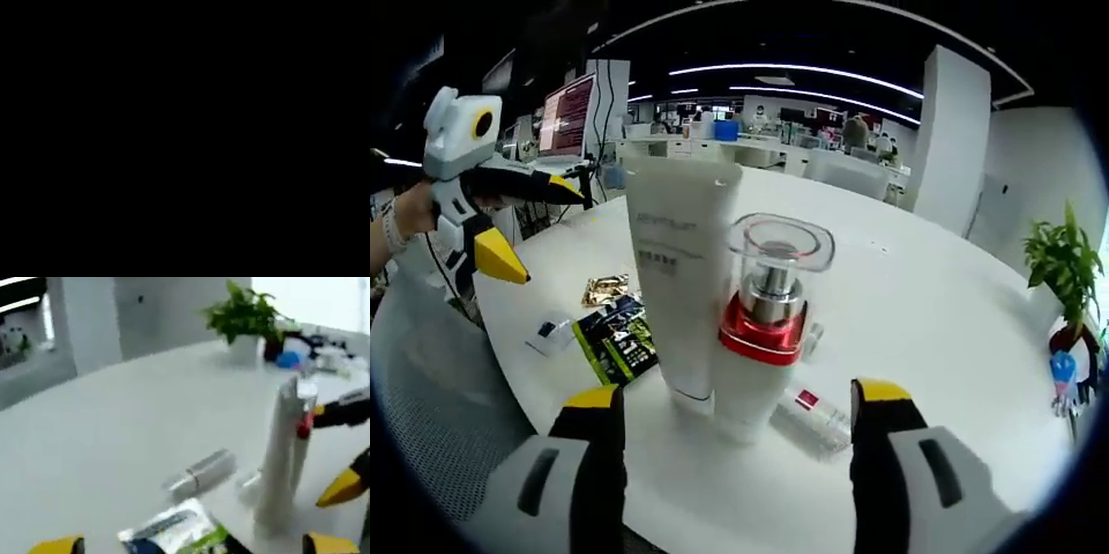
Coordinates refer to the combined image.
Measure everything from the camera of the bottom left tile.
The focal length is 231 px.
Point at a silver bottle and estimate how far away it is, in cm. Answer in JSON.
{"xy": [199, 473], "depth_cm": 32.4}
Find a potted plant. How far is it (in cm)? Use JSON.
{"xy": [247, 313], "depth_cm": 87.4}
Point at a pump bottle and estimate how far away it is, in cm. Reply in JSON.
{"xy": [302, 429], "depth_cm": 21.3}
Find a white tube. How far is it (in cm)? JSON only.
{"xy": [281, 458], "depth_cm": 18.3}
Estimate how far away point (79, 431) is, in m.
0.517
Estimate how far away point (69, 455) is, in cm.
43.3
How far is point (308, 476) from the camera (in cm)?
33.1
